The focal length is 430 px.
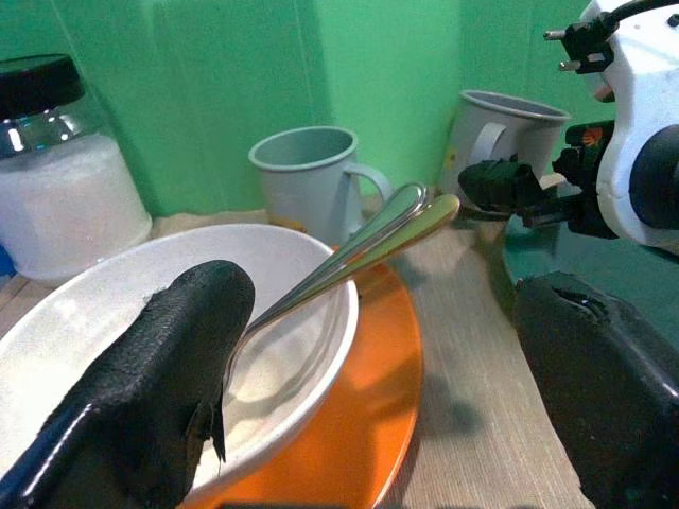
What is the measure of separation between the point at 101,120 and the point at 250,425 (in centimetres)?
28.8

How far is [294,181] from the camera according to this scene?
11.80 inches

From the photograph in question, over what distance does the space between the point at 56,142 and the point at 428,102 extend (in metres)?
0.292

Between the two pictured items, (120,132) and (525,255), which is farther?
(120,132)

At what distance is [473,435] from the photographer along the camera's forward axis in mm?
200

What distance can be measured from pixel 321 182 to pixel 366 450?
0.585 ft

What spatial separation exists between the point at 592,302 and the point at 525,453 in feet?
0.469

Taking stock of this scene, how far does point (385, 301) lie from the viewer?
10.40 inches

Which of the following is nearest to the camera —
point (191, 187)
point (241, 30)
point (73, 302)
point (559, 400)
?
point (559, 400)

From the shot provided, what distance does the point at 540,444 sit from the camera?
0.628 feet

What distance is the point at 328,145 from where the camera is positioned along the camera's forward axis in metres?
0.360

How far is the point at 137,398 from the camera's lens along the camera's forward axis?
0.190 ft

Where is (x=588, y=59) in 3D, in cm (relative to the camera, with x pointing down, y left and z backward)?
(-8.7, -10.9, -18.8)

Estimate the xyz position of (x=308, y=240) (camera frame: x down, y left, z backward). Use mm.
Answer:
(-8, 18, -227)

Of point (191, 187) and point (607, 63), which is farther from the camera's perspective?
point (191, 187)

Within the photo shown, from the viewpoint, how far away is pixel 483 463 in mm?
189

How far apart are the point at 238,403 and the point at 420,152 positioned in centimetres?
27.9

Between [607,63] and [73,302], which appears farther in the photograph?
[73,302]

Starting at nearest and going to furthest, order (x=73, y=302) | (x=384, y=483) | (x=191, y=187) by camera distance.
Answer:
1. (x=384, y=483)
2. (x=73, y=302)
3. (x=191, y=187)

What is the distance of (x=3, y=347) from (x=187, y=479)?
172 millimetres

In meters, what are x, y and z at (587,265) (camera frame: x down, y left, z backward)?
(0.006, -0.160, -0.281)

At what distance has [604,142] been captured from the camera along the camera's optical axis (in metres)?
0.200

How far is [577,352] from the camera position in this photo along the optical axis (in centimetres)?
7.6
